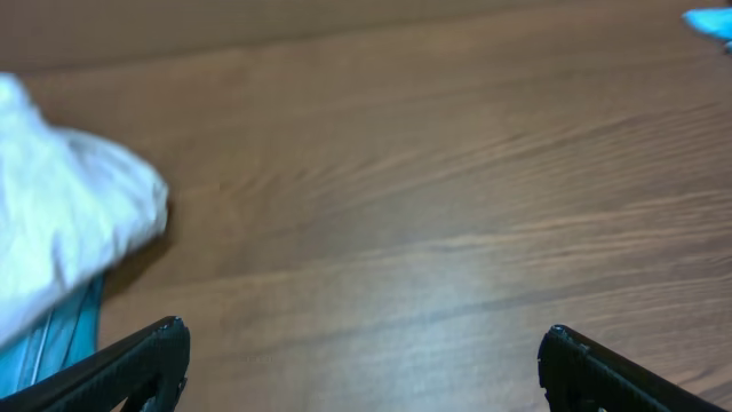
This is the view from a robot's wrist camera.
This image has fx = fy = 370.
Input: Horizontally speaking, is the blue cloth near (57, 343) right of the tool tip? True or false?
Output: False
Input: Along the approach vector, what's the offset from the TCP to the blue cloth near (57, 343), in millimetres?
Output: 164
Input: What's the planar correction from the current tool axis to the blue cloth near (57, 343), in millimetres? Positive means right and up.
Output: [-270, -177]
